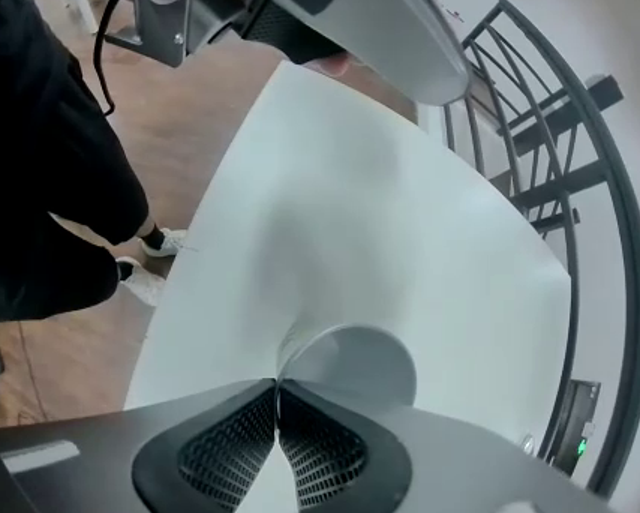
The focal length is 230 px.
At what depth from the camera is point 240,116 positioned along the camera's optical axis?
1066 millimetres

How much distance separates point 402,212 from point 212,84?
1.412 metres

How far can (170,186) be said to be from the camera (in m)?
0.876

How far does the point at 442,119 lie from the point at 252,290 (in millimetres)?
1938

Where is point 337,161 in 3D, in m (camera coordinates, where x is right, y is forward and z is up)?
(0.020, 0.227, 0.098)

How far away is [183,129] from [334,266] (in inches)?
47.44

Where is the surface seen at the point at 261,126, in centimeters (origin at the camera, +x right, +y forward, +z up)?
(-5.4, 20.5, 13.1)

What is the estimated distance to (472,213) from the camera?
0.944 ft

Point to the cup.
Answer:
[357,362]

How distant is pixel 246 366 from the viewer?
175 millimetres

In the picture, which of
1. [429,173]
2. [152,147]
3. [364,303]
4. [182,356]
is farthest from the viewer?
[152,147]

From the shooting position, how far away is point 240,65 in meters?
1.125

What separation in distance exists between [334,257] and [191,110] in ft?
4.233

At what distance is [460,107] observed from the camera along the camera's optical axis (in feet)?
5.435

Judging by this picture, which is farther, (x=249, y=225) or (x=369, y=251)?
(x=369, y=251)

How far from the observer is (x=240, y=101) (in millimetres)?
1080

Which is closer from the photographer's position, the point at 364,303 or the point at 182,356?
the point at 182,356

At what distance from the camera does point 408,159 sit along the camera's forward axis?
261 millimetres
